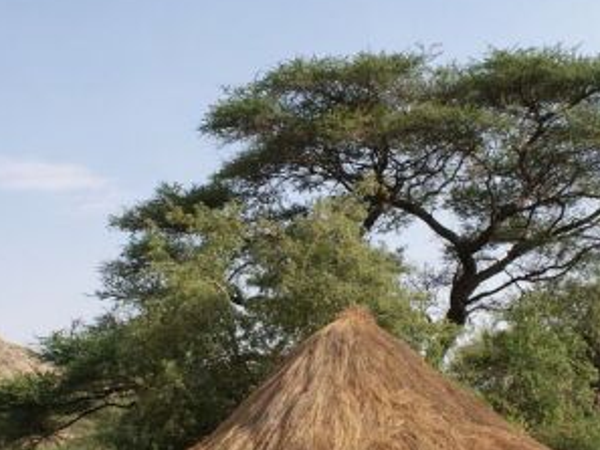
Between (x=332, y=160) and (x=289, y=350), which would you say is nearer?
(x=289, y=350)

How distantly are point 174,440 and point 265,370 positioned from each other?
5.93 ft

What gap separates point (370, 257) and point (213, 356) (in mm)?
2961

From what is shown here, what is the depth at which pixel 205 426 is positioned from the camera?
17887 mm

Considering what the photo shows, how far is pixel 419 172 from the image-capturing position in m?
22.0

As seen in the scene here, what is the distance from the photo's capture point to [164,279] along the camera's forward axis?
719 inches

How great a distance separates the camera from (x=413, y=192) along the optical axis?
73.8ft

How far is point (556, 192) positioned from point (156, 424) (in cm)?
883

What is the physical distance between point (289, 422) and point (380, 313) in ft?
15.4

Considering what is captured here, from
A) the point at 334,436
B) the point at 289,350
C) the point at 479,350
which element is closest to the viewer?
the point at 334,436

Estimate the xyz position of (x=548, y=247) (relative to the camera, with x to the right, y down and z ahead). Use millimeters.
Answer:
(4875, 434, 22343)

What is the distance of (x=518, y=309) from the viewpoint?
21491 millimetres

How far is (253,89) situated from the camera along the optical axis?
2164cm

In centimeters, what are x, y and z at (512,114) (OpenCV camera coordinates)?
(388, -203, 2096)

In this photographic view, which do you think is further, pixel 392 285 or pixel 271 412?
pixel 392 285

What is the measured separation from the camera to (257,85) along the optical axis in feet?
70.9

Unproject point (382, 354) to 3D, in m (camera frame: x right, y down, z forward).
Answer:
(1.11, 1.73, 15.23)

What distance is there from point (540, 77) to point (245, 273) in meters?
6.34

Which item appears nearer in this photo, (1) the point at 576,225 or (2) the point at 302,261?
(2) the point at 302,261

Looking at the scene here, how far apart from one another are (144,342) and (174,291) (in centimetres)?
99

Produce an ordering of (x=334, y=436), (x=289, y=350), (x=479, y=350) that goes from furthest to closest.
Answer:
(x=479, y=350), (x=289, y=350), (x=334, y=436)

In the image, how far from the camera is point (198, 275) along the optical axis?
18.0 meters

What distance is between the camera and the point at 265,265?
1860cm
